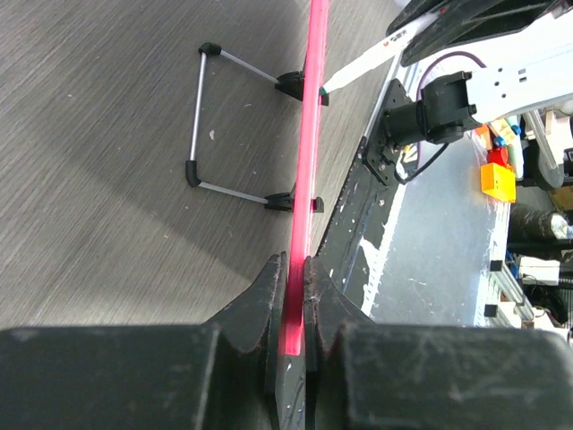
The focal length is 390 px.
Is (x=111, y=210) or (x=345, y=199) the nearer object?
(x=111, y=210)

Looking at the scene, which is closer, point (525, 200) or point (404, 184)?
point (404, 184)

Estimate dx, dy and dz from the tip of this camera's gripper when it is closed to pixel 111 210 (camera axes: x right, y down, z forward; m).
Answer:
(-0.146, -0.022, 0.173)

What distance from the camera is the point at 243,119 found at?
0.432 m

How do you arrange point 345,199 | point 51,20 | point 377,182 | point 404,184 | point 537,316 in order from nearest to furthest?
point 51,20 < point 345,199 < point 377,182 < point 404,184 < point 537,316

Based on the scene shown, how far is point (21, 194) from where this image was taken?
281mm

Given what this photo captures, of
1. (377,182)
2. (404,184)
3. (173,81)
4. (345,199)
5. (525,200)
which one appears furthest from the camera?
(525,200)

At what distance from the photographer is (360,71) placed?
0.215m

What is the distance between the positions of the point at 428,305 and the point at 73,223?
566mm

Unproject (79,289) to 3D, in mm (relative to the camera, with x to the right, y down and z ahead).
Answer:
(-158, 57, 299)

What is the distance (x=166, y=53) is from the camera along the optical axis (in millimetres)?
376

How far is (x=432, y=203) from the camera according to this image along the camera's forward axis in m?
0.721

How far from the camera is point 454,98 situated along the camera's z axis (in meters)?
0.520

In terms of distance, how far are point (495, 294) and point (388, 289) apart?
0.454m

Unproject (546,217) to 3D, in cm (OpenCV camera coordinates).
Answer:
(213.0, 1.8, 307.4)

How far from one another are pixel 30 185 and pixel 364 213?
41.1cm

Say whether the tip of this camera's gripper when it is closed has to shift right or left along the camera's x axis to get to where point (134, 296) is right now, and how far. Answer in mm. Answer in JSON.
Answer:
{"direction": "left", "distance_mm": 129}

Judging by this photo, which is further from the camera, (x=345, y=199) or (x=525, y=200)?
(x=525, y=200)

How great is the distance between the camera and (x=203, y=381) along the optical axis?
3.2 cm

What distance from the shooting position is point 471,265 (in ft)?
2.645

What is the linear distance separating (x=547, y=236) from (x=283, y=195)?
334.7 centimetres

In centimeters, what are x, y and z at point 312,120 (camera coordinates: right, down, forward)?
(1.0, -3.7, 15.1)

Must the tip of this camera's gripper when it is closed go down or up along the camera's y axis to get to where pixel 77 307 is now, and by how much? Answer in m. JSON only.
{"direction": "down", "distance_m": 0.052}

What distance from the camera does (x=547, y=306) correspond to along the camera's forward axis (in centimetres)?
356.8

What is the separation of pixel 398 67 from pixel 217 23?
39.1cm

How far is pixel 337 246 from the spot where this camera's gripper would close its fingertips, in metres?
0.372

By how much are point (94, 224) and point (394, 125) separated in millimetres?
460
